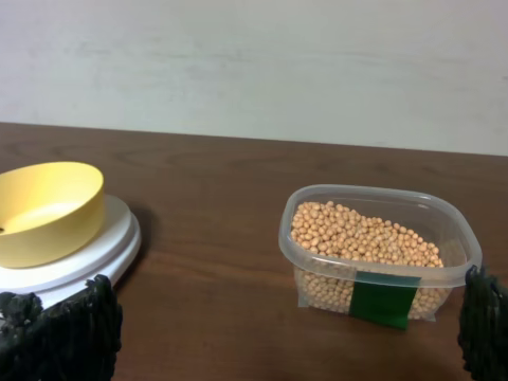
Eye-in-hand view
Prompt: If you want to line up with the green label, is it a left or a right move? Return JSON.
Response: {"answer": "right"}

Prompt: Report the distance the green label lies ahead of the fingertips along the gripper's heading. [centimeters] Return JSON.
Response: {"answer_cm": 13.4}

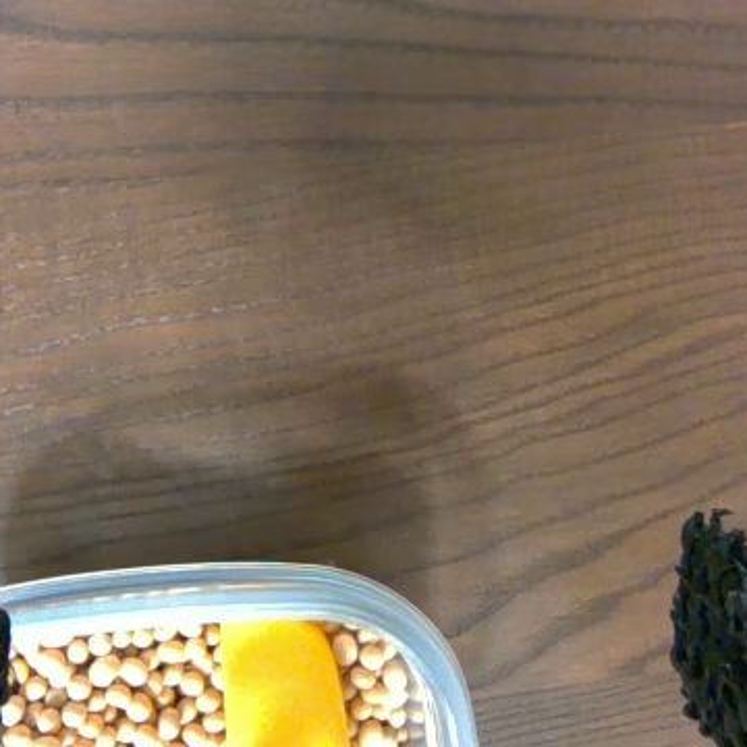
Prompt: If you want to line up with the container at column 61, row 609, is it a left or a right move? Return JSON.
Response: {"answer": "left"}

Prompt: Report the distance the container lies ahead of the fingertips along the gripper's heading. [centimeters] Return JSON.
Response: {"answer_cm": 4.9}

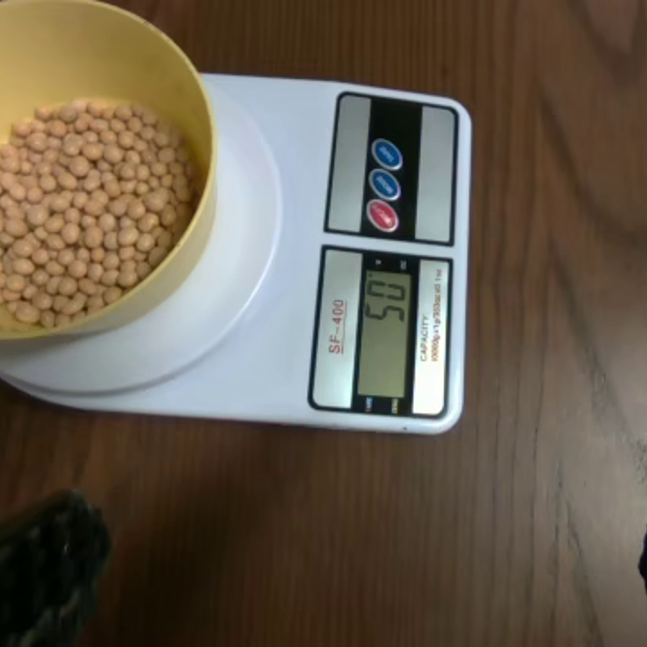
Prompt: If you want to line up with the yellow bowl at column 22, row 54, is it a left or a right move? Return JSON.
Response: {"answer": "left"}

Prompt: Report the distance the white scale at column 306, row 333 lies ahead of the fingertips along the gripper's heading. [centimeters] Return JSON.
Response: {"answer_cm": 13.8}

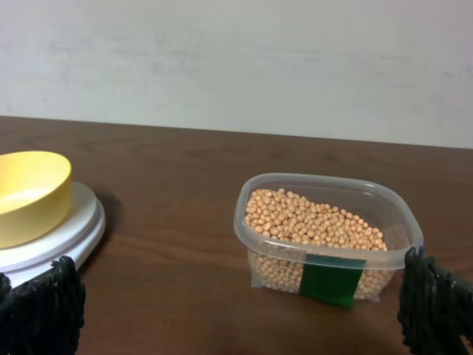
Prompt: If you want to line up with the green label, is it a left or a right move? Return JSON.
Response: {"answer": "right"}

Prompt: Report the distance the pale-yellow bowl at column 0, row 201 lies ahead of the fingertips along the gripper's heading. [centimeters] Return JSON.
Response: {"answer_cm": 21.1}

